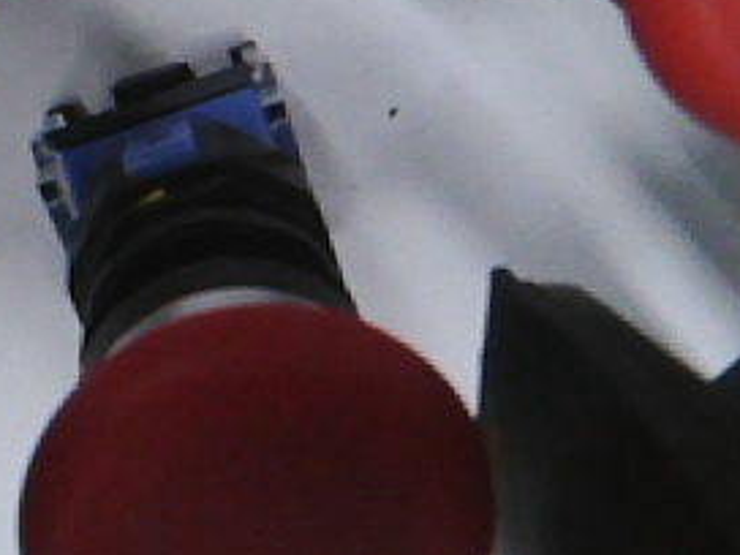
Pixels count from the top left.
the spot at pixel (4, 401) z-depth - 18 cm
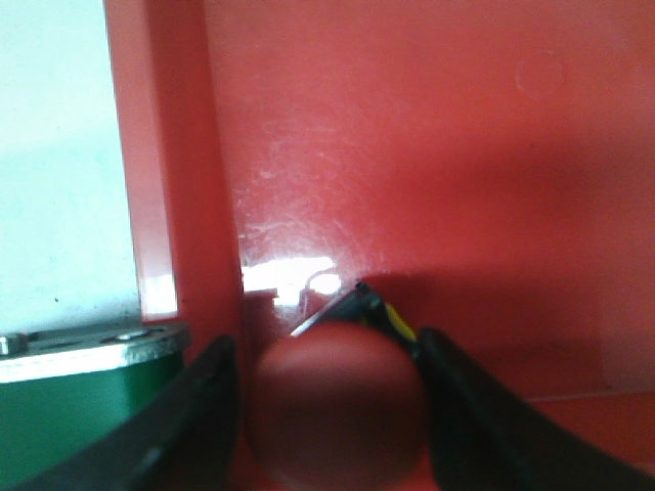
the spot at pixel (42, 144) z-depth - 20 cm
